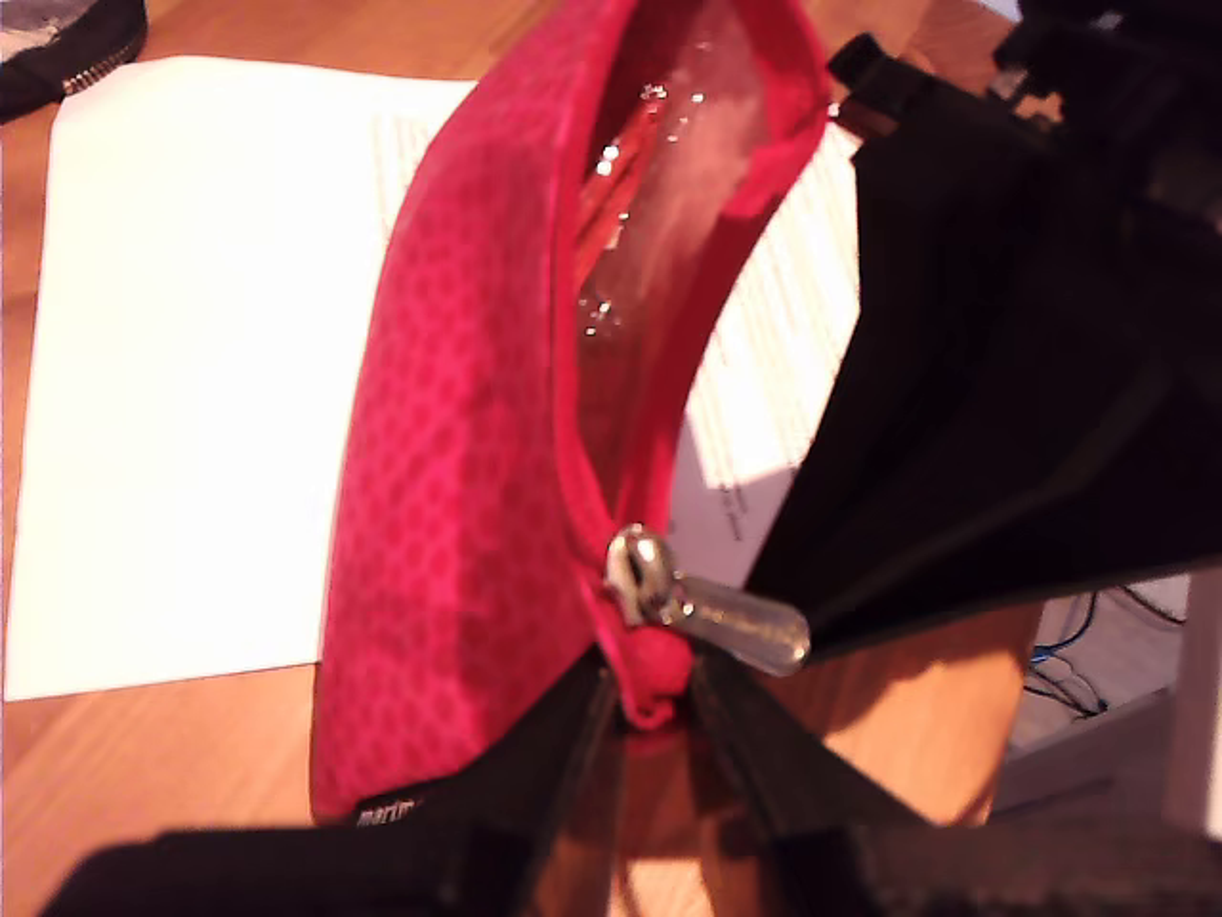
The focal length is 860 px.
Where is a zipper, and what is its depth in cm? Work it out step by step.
Pixel: (659, 583)
Endpoints: (607, 561), (799, 664)
Size in pixels = √((799 − 607)² + (664 − 561)²) = 218 px
Real size ≈ 3.0 cm
Distance = focal length × real size ÷ size in pixels = 860 × 3.0 ÷ 218 = 11.8 cm
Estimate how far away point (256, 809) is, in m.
0.21
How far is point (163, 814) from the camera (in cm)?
20.3
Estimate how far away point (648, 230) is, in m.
0.15
